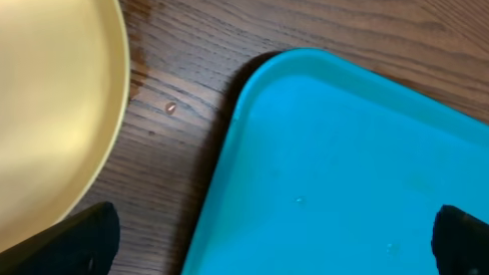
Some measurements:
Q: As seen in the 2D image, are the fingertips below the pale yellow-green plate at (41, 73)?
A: yes
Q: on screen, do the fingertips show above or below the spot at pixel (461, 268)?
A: above
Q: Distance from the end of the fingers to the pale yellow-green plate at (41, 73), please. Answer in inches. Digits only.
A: 5.3
